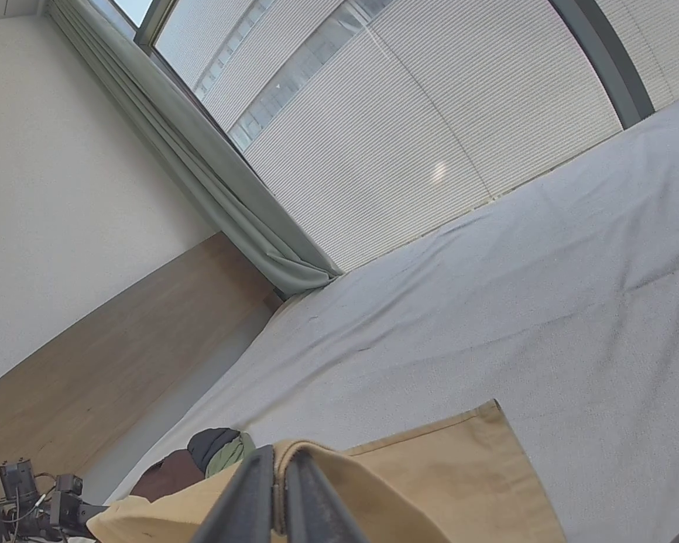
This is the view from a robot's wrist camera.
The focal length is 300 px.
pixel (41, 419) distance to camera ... 54 centimeters.
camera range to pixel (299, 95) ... 112 centimeters.
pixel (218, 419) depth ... 68 centimeters.
